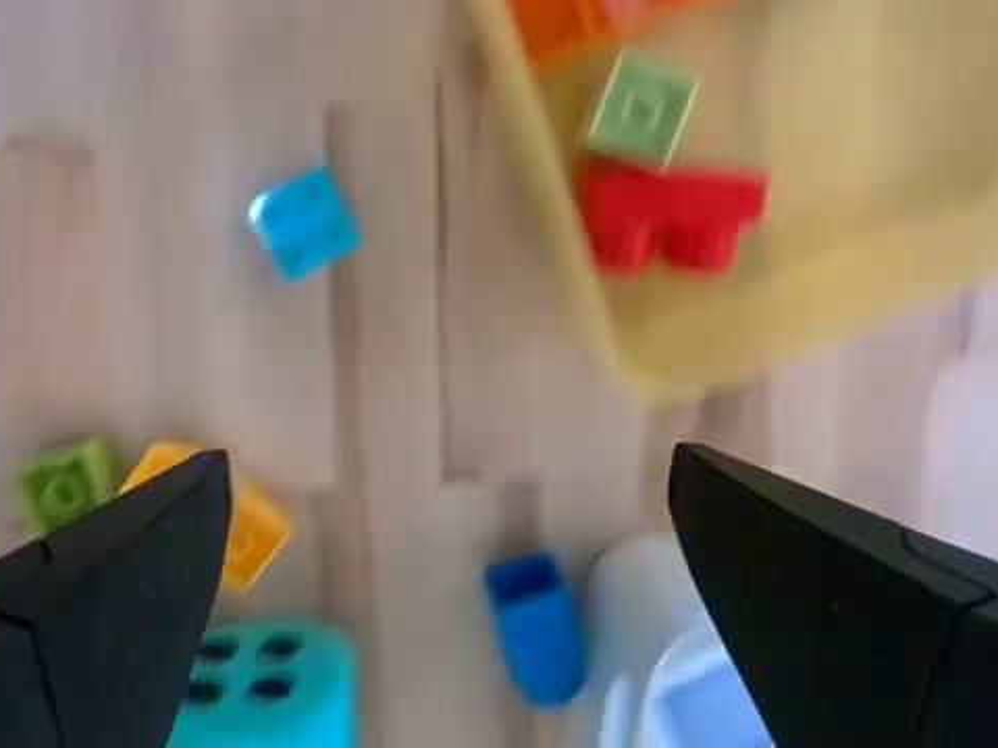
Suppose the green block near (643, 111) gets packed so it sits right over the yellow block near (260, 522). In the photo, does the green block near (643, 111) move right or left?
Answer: left
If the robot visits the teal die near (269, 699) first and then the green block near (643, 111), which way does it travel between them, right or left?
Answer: right
